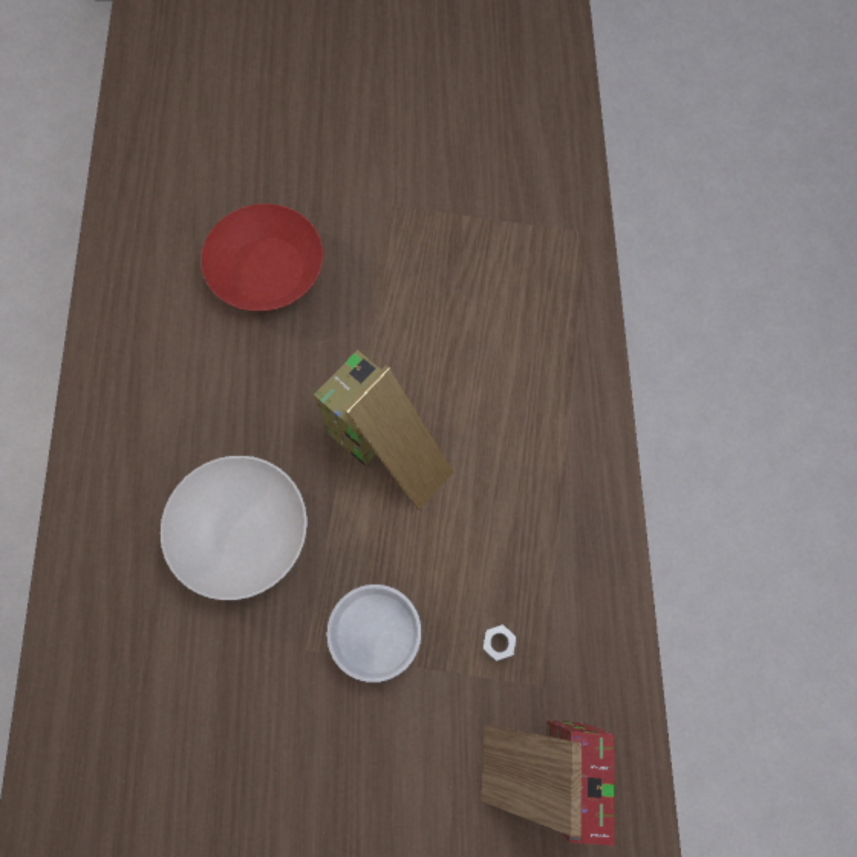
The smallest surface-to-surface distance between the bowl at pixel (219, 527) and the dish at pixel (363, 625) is 0.073 metres.
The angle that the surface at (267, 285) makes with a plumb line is 90°.
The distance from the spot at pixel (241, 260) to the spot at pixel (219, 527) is 0.400 metres.
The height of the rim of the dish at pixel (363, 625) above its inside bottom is 0.035 metres.
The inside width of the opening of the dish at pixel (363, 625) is 0.109 metres.
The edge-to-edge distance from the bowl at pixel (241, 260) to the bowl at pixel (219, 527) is 0.213 metres.
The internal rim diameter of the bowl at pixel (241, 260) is 0.173 metres.
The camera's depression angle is 73°.
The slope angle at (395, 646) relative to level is 0°.
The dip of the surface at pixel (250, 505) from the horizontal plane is 4°.
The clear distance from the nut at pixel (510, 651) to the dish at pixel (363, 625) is 0.081 metres.
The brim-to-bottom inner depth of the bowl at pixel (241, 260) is 0.038 metres.
